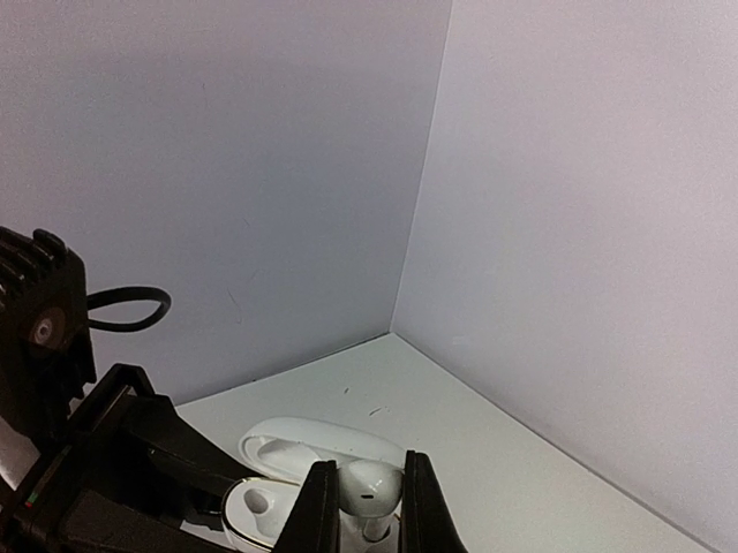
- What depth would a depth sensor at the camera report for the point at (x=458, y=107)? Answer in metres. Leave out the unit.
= 0.614
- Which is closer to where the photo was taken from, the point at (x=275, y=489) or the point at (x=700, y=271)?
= point at (x=275, y=489)
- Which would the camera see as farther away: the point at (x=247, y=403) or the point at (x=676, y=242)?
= point at (x=247, y=403)
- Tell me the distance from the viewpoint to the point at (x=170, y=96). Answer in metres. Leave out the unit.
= 0.375
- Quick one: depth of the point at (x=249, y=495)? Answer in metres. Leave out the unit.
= 0.099
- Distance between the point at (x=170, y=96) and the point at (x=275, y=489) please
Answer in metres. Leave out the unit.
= 0.423
